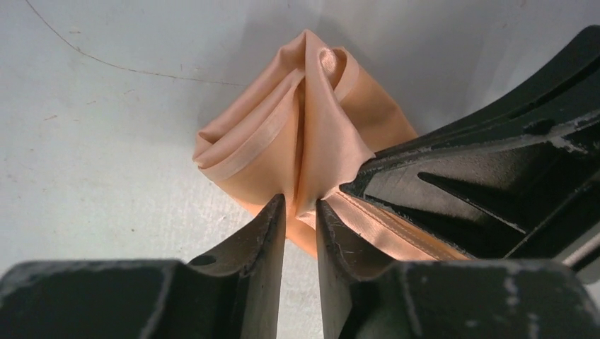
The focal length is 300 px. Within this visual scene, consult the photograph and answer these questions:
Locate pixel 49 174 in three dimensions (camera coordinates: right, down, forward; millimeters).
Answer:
(-120, 2, 143)

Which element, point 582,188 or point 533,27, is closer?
point 582,188

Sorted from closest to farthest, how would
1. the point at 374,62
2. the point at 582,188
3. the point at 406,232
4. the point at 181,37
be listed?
the point at 582,188 → the point at 181,37 → the point at 374,62 → the point at 406,232

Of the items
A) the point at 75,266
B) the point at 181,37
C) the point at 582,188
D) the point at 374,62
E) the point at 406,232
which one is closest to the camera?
the point at 75,266

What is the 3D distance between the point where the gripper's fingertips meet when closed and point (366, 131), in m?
0.057

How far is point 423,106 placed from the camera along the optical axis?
0.601 feet

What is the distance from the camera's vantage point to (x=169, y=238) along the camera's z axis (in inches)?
6.85

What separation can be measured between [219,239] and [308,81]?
108 mm

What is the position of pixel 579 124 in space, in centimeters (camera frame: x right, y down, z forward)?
(9.5, -1.6, 10.3)

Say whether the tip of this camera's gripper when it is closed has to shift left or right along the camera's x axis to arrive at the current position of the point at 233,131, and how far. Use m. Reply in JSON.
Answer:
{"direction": "left", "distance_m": 0.031}

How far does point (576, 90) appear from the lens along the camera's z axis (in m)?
0.109

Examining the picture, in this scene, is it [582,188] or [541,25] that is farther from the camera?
[541,25]

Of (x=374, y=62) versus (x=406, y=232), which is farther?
(x=406, y=232)

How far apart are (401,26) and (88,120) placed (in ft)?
0.527

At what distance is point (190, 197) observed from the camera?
6.58 inches

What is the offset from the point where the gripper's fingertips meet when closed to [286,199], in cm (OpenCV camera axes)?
(-0.6, -0.3, 0.9)

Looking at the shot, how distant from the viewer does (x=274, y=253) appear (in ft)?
0.328

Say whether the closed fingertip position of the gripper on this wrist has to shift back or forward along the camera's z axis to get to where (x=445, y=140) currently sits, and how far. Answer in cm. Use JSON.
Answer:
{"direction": "back", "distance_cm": 2.1}

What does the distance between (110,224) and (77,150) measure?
0.043 metres

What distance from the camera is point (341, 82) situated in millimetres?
142

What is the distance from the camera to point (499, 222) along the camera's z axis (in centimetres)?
13.6

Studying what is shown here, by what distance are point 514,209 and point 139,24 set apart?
7.07 inches

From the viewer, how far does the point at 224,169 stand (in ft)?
0.466

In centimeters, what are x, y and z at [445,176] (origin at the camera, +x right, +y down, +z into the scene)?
(6.3, 0.2, 13.3)

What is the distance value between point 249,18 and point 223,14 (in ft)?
0.038

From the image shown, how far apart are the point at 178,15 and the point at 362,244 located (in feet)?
0.397

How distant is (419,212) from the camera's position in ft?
0.480
